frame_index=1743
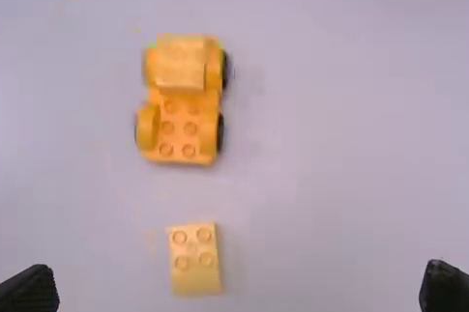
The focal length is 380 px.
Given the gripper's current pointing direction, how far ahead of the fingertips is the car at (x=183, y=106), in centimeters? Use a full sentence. Along where the gripper points, the separation between its tips and the car at (x=183, y=106) is 18.7 centimetres.
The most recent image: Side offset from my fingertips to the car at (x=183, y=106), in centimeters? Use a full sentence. The arm's lateral step to align the jaws with the car at (x=183, y=106) is 3.9 centimetres to the left.
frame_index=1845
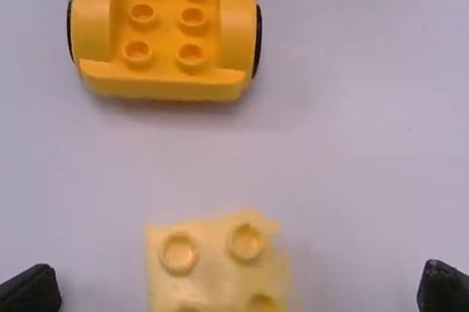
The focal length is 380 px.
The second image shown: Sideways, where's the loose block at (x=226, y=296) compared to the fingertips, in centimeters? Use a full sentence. The lateral shift required before the jaws line up with the loose block at (x=226, y=296) is 0.3 centimetres to the left.
